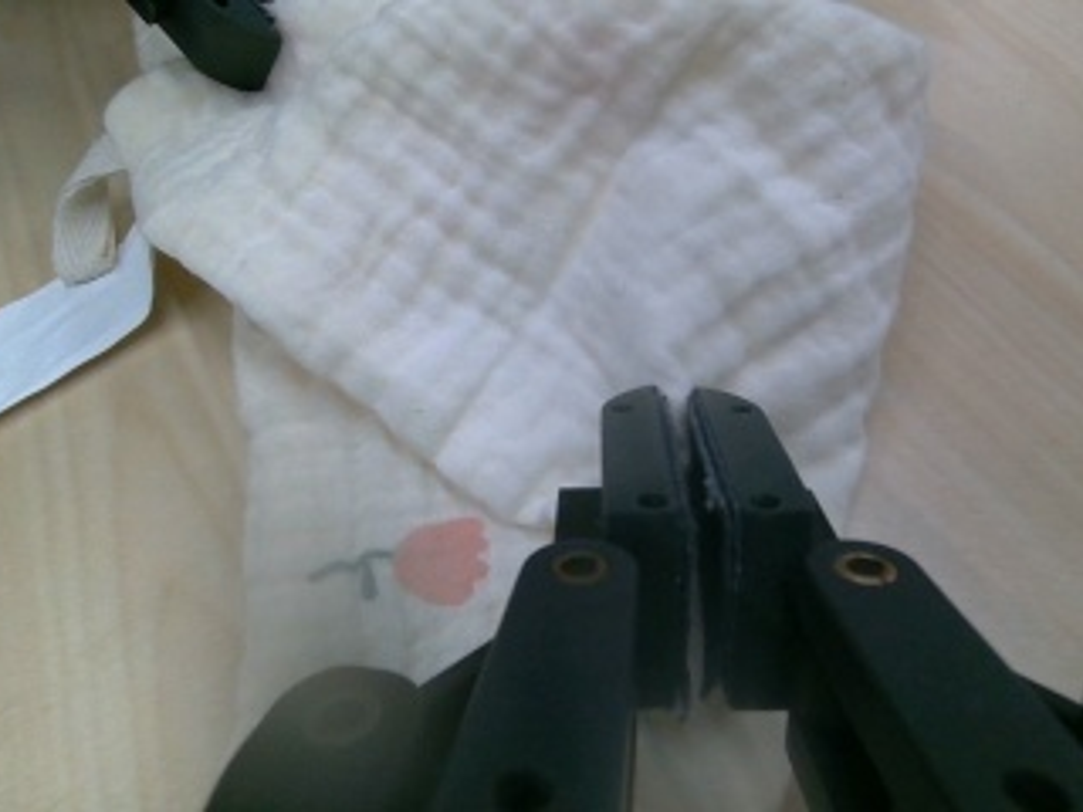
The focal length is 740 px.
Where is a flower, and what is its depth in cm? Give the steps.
Location: (441, 559)
Endpoints: (394, 561), (485, 561)
Size in the image = 485 − 394 = 91 px
Real size ≈ 1.2 cm
Distance from the camera = focal length × real size ÷ size in the image = 740 × 1.2 ÷ 91 = 9.8 cm
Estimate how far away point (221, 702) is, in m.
0.109
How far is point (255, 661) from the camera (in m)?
0.101
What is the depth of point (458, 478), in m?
0.097
